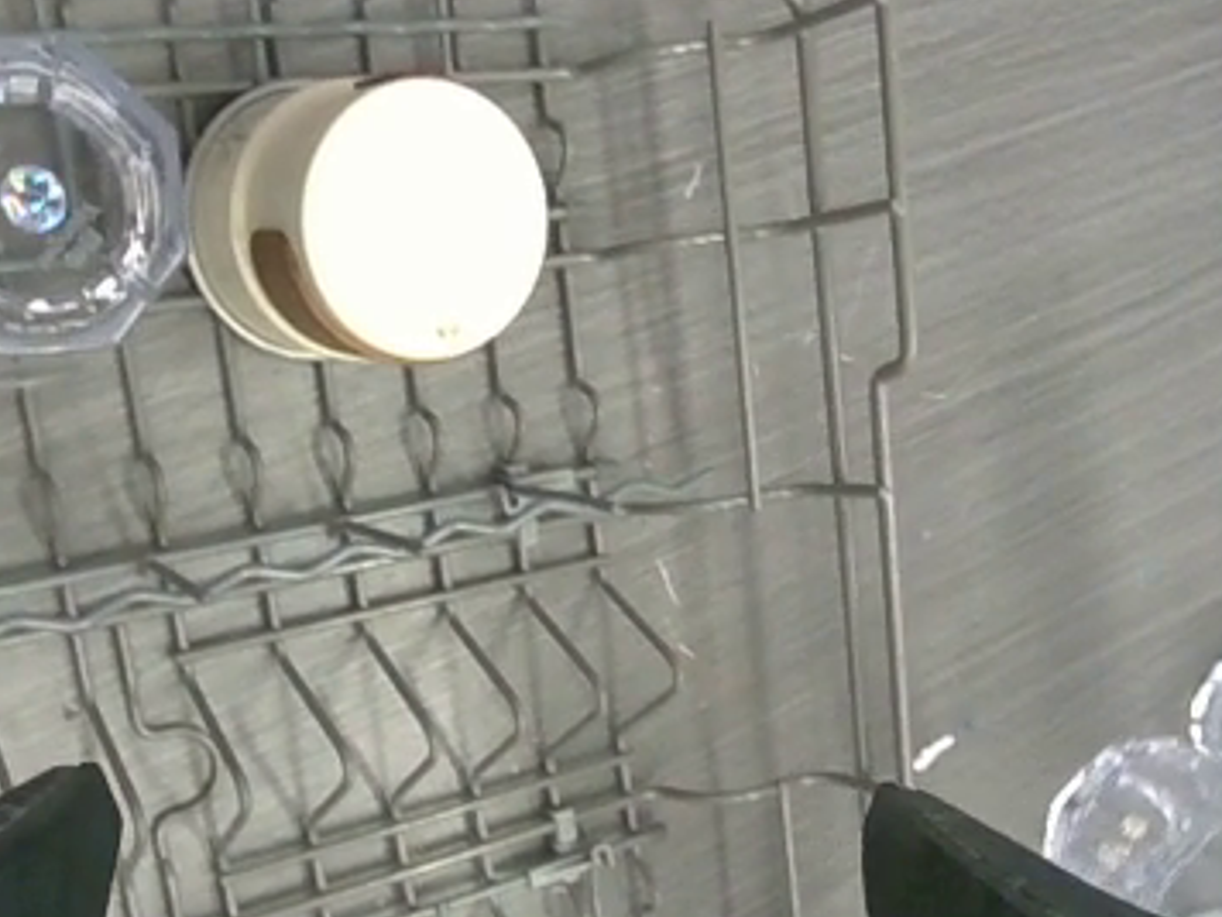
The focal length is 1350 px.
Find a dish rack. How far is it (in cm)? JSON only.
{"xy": [485, 674], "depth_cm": 44.6}
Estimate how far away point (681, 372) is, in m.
0.466
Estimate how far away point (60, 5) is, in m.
0.354
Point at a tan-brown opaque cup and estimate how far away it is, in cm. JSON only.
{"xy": [372, 211], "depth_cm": 30.9}
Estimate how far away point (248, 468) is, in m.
0.400
